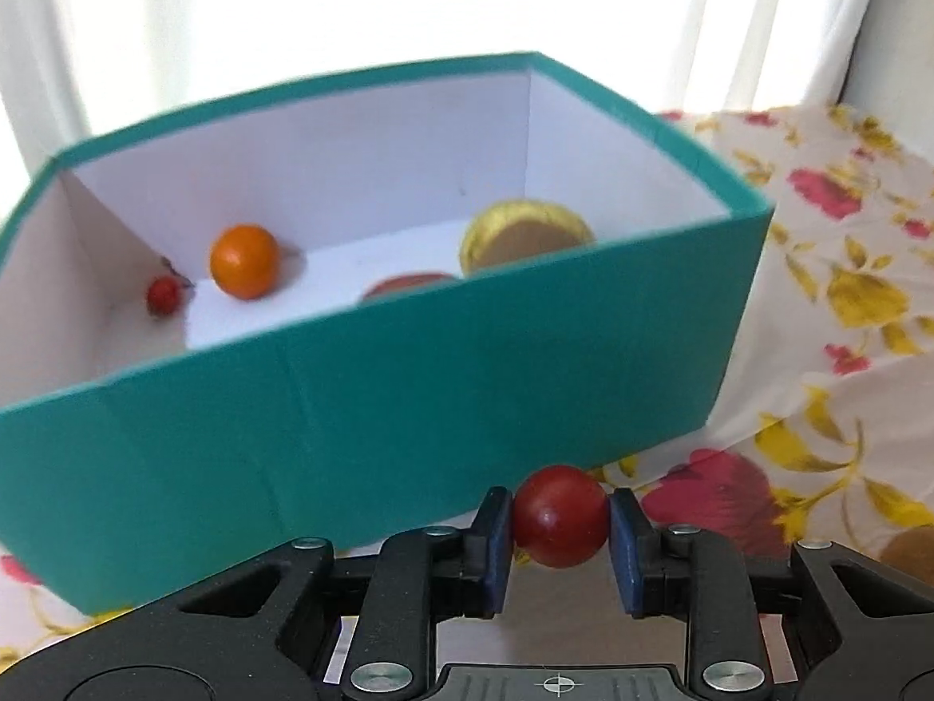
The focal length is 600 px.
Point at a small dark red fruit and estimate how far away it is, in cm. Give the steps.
Location: (560, 526)
Edge pixels: (561, 465), (561, 568)
Apparent size = 568 - 465 = 103 px
Actual size: about 2.3 cm
Distance from the camera = focal length * actual size / apparent size = 600 * 2.3 / 103 = 13.4 cm
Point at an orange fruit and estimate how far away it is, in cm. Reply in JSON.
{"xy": [243, 260], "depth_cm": 28.5}
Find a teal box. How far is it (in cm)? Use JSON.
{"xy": [363, 408], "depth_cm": 15.8}
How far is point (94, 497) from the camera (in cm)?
13.2
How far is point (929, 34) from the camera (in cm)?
48.4
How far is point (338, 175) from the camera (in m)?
0.315
